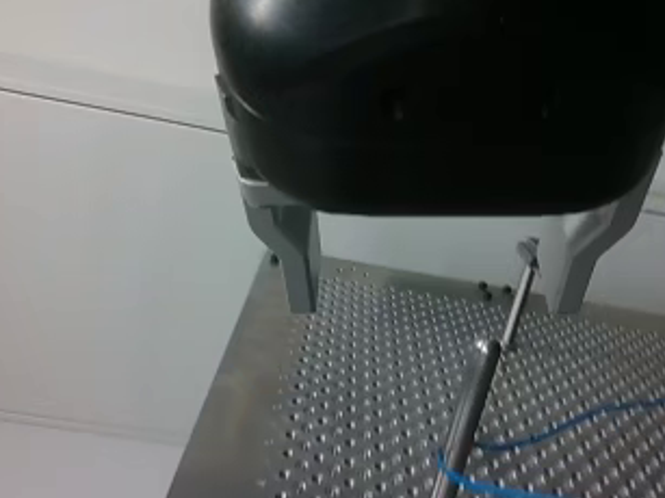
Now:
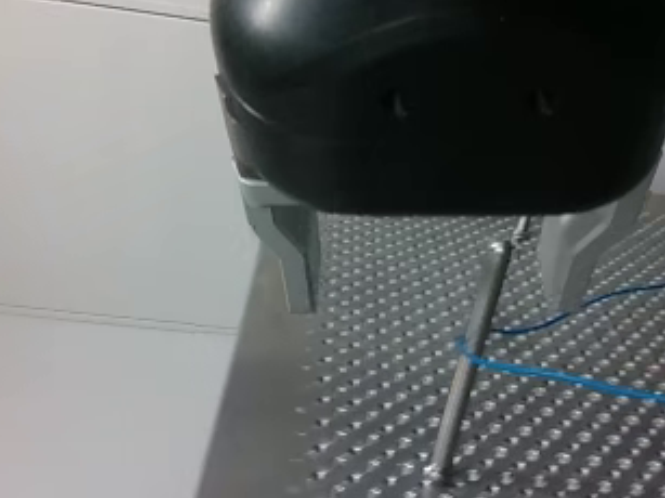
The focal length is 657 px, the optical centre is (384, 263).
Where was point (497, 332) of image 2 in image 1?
[479, 448]
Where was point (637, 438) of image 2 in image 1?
out of view
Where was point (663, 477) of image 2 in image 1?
out of view
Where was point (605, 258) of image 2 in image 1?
[595, 374]
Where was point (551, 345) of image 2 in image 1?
[538, 466]
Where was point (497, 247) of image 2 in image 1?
[483, 347]
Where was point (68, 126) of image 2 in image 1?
[52, 222]
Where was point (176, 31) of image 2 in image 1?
[171, 135]
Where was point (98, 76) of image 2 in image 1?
[89, 175]
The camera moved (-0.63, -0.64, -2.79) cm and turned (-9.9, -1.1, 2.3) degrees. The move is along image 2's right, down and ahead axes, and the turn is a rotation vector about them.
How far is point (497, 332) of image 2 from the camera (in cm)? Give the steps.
Match in image 1: (479, 448)
Lens distortion: small
Corrected for the turn = (479, 448) rotated by (9.9, 1.1, -2.3) degrees = (494, 326)
Parallax in y = 326 - 332 = -6 px, too small to triangulate
Depth by eye ≈ 51.0 cm
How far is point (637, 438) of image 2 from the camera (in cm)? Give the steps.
Match in image 1: out of view, so can't triangulate
Depth by eye ≈ 43.6 cm
